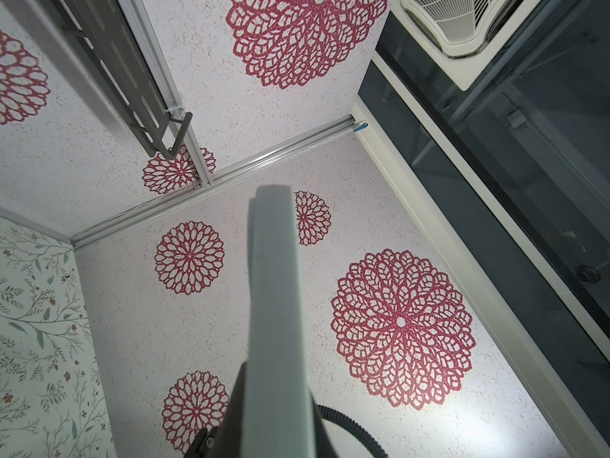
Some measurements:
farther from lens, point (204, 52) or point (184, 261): Point (184, 261).
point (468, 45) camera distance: 164.7 cm.
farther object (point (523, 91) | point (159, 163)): Point (523, 91).
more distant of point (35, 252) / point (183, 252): Point (183, 252).
